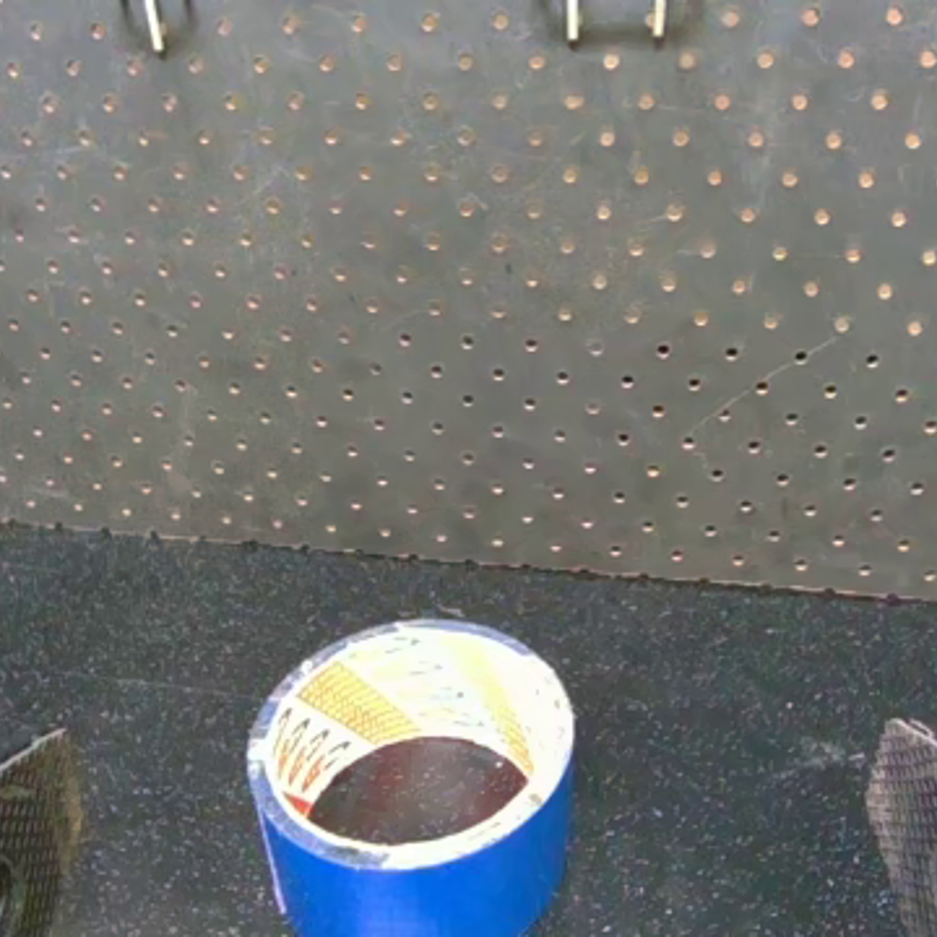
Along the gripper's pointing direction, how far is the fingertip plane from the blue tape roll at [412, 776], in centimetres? 12.7 cm
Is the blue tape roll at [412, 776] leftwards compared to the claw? yes
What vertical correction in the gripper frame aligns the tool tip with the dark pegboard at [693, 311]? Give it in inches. down: 0.9 in
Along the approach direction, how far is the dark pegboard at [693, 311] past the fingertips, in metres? 0.240 m
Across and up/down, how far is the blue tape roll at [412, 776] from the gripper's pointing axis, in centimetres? left: 2.4 cm; down: 14.7 cm
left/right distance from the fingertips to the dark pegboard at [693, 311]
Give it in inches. right: 3.0 in
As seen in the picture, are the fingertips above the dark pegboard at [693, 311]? no
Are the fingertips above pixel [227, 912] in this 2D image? yes
